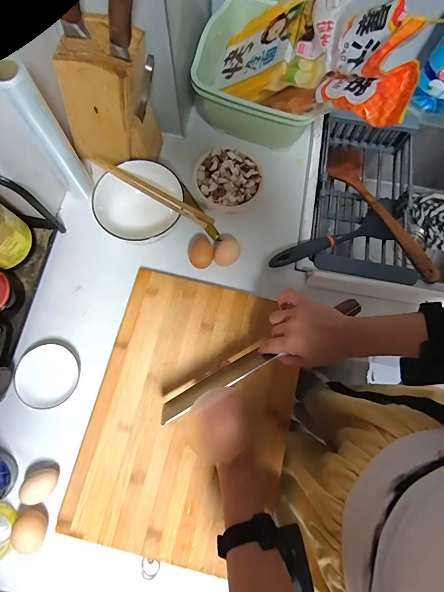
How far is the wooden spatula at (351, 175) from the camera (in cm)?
67.1
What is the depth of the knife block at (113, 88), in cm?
53.2
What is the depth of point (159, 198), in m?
0.538
